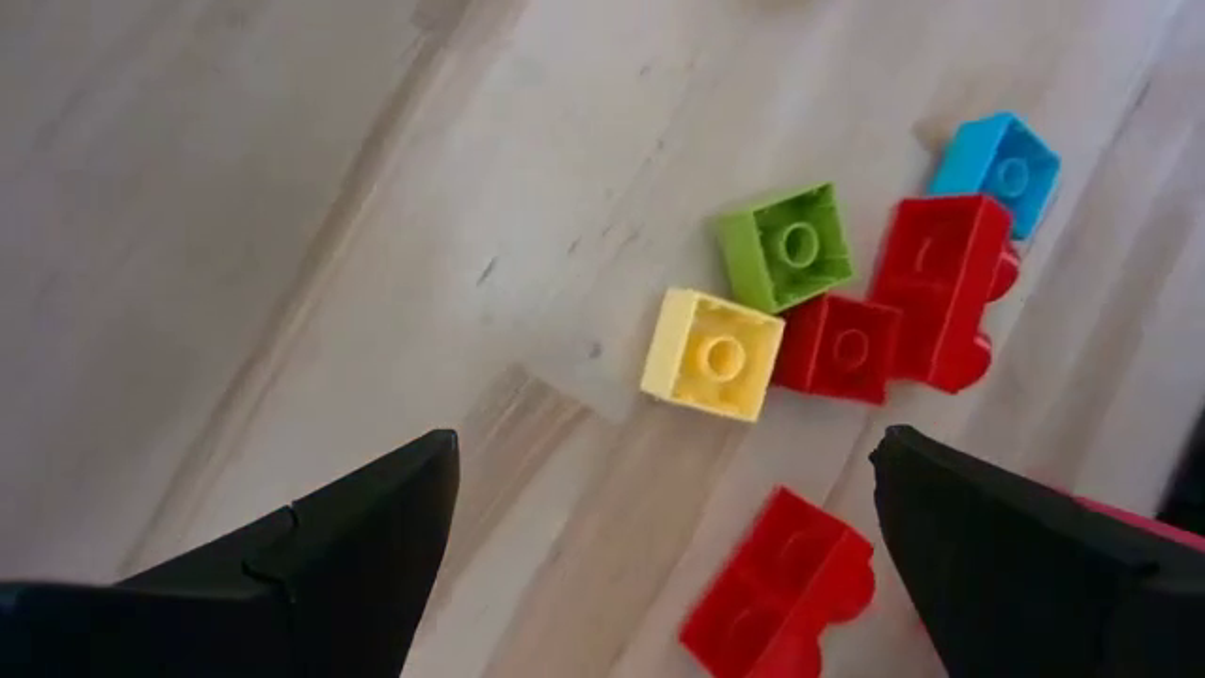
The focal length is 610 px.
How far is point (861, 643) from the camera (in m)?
0.237
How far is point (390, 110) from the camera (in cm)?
15.8
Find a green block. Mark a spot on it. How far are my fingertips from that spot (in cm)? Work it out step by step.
Where the fingertips would meet: at (664, 451), depth ≈ 11.0 cm
Green block: at (784, 247), depth ≈ 17.9 cm
Forward = object depth - fingertip depth = 17.9 - 11.0 = 6.9 cm
Right of the fingertips ≈ 4.2 cm
Down from the fingertips ≈ -4.7 cm
Distance = sqrt(forward^2 + right^2 + down^2) = sqrt(6.9^2 + 4.2^2 + (-4.7)^2) = 9.3 cm
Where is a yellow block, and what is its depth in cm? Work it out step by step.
Location: (708, 366)
Edge pixels: (654, 338), (770, 371)
Apparent size = sqrt((770 - 654)^2 + (371 - 338)^2) = 121 px
Real size ≈ 3.5 cm
Distance = focal length * real size / apparent size = 610 * 3.5 / 121 = 17.6 cm
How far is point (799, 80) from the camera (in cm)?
19.8
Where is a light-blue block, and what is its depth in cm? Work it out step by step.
Location: (1002, 162)
Edge pixels: (950, 143), (1050, 195)
Apparent size = sqrt((1050 - 950)^2 + (195 - 143)^2) = 113 px
Real size ≈ 3.8 cm
Distance = focal length * real size / apparent size = 610 * 3.8 / 113 = 20.5 cm
